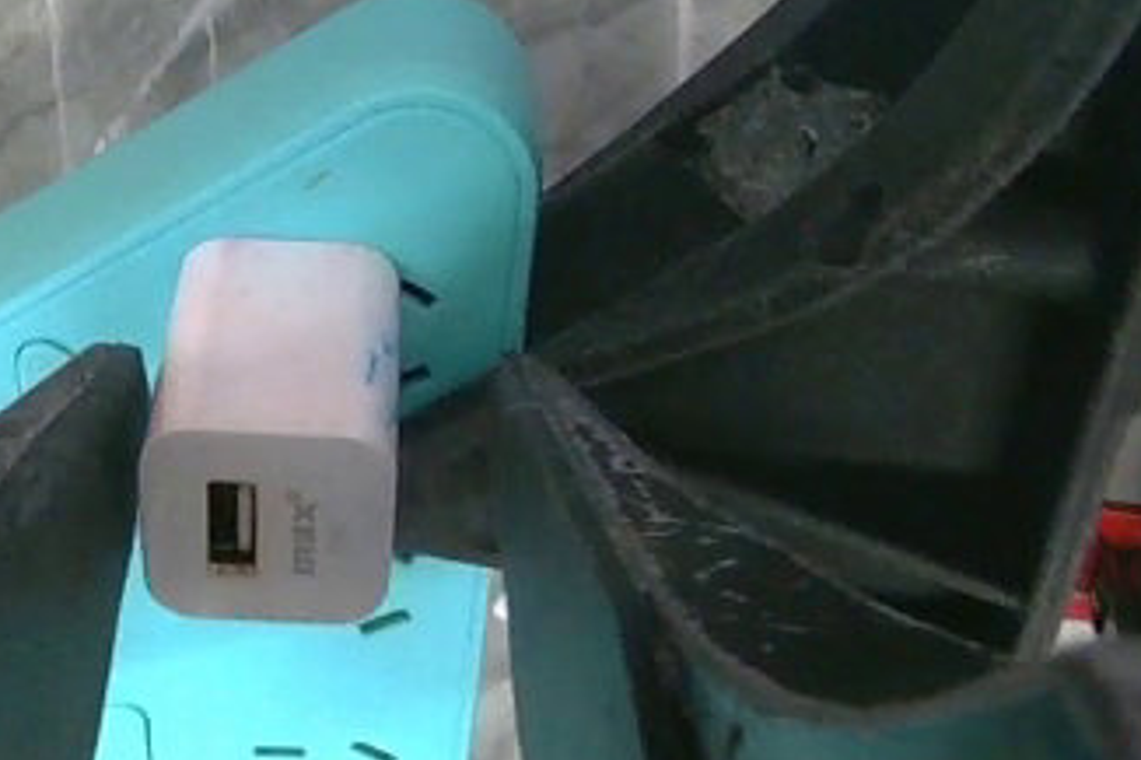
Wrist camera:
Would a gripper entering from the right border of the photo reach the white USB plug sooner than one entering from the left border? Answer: no
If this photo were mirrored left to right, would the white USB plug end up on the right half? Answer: yes
